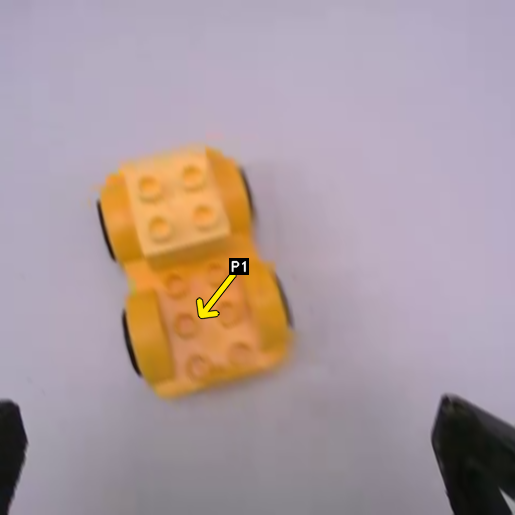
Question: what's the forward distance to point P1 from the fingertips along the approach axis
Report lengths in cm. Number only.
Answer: 6.5

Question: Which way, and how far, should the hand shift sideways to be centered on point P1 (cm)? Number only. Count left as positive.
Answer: +0.9

